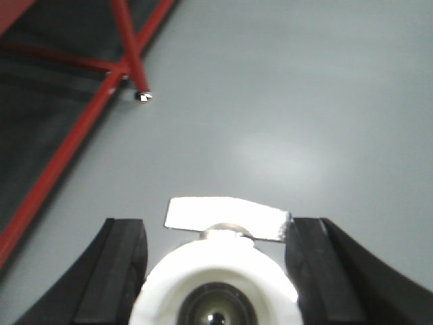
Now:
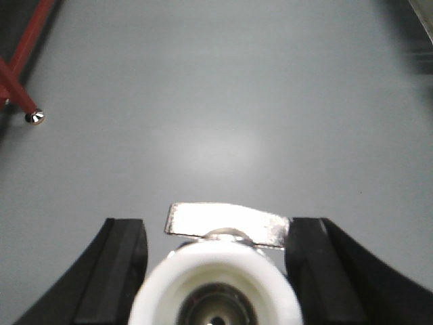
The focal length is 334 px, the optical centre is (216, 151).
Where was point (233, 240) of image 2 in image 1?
moved
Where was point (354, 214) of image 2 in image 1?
[380, 228]
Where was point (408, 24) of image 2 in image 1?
out of view
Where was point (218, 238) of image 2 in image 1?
moved
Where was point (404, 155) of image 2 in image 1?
out of view
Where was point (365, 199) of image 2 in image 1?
[393, 214]
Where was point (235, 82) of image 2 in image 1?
[265, 84]
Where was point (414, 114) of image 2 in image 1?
out of view
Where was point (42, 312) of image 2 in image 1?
on the gripper
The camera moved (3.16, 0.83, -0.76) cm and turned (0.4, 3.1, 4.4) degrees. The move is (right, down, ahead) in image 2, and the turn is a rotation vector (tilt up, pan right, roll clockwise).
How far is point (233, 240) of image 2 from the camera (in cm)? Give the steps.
Match in image 1: it moved, so can't triangulate
Depth ≈ 14.5 cm
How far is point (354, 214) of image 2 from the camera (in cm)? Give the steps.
Match in image 1: (380, 228)
Lens distortion: small
Corrected for the turn = (380, 228) rotated by (-0.4, -3.1, -4.4) degrees = (364, 217)
Parallax in x = 364 − 354 = 10 px
Pixels from centre = 364 − 216 = 148 px
Depth = (focal length × move right − pixels from centre × move ahead) ÷ parallax = (334 × 3.16 − 148 × (-0.76)) ÷ 10 = (1055.44 − (-112.48)) ÷ 10 = 1167.92 ÷ 10 = 116.8 cm
